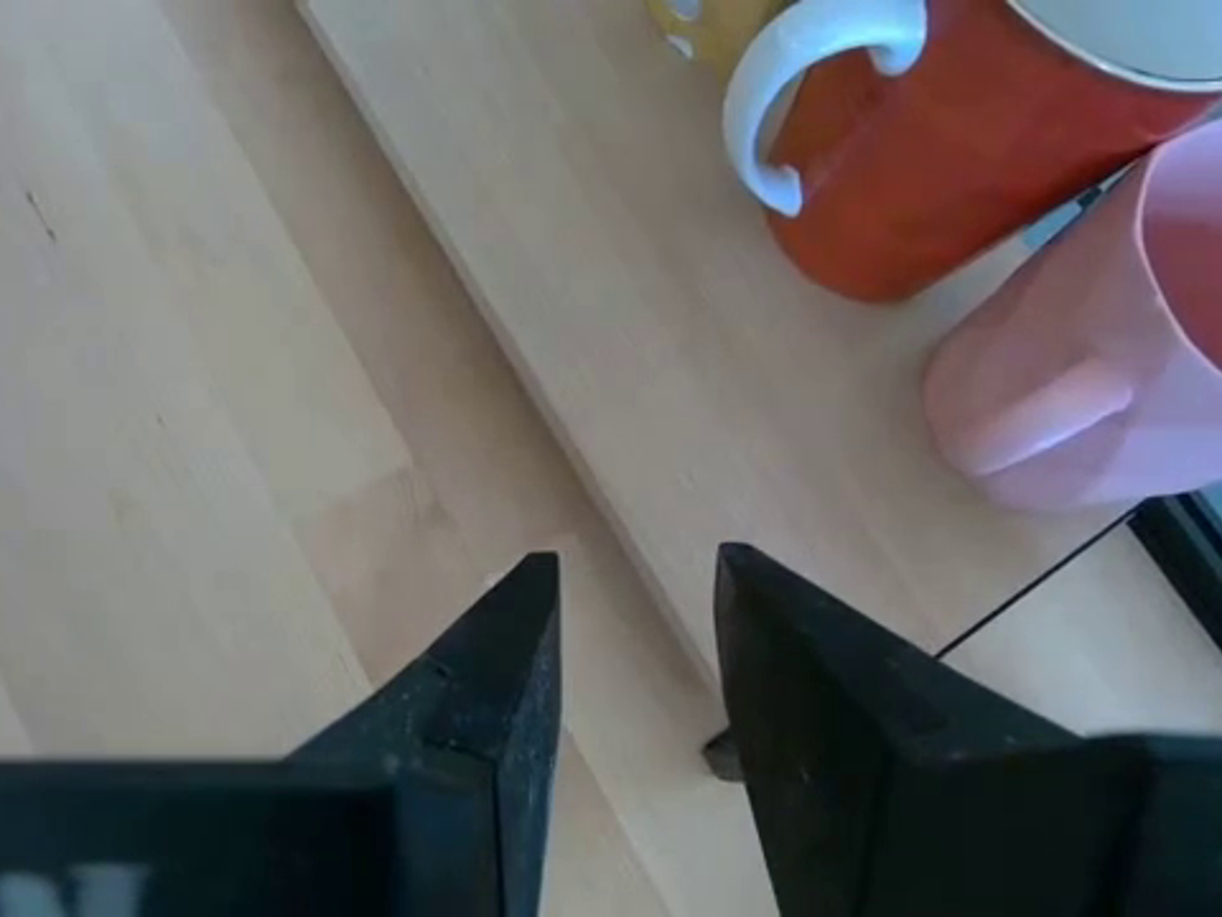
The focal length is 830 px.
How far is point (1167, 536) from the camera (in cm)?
32.3
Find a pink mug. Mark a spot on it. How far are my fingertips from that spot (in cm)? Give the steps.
Where the fingertips would meet: at (633, 602), depth ≈ 10.9 cm
Pink mug: at (1151, 373), depth ≈ 19.1 cm
Forward = object depth - fingertip depth = 19.1 - 10.9 = 8.2 cm
Right of the fingertips ≈ 13.0 cm
Down from the fingertips ≈ -3.9 cm
Straight-line distance = sqrt(forward^2 + right^2 + down^2) = sqrt(8.2^2 + 13.0^2 + (-3.9)^2) = 15.9 cm
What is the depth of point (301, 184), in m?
0.31
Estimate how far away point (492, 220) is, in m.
0.28
